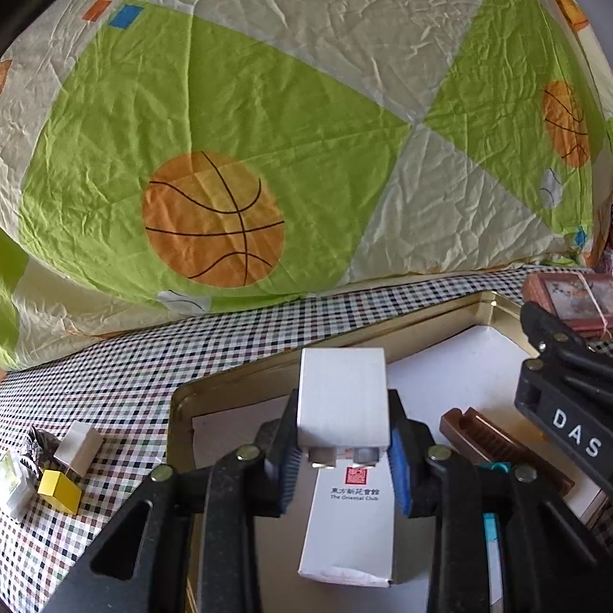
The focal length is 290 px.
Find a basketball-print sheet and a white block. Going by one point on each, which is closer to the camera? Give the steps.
Basketball-print sheet: at (171, 159), depth ~ 22.6 cm
White block: at (342, 410), depth ~ 9.7 cm
Compare the depths: 9.7 < 22.6
Closer: white block
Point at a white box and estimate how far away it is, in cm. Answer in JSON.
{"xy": [350, 526], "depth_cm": 11.2}
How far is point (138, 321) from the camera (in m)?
0.34
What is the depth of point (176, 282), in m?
0.30
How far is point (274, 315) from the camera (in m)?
0.36
